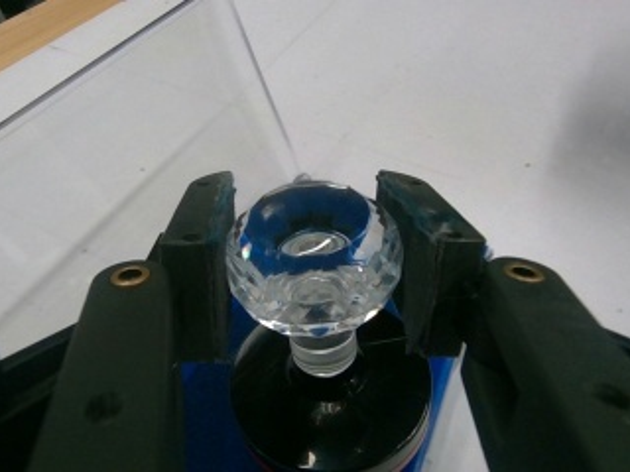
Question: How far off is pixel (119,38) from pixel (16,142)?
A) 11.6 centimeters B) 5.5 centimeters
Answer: A) 11.6 centimeters

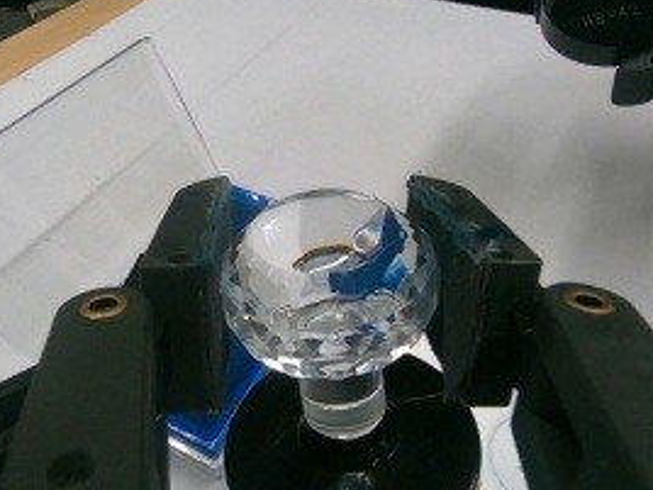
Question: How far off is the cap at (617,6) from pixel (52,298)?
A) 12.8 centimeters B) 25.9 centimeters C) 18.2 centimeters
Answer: B) 25.9 centimeters

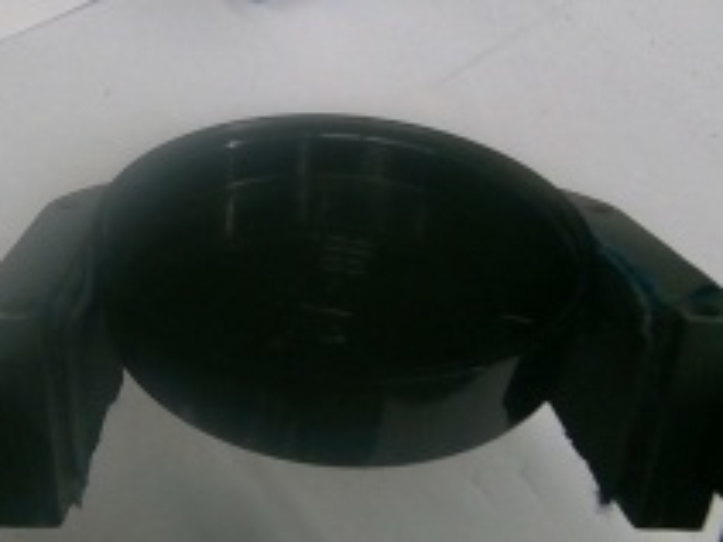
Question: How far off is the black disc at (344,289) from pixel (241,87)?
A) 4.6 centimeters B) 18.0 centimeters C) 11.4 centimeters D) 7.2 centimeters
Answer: C) 11.4 centimeters

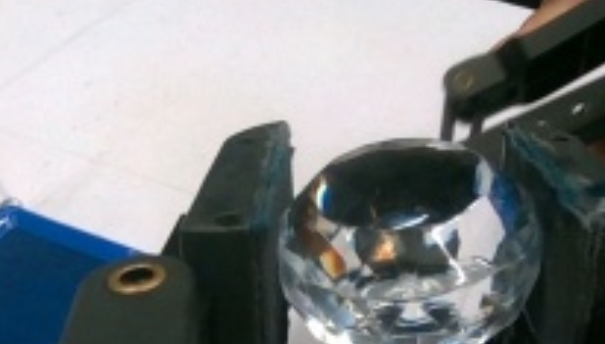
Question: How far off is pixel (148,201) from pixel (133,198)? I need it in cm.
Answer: 0.7 centimeters

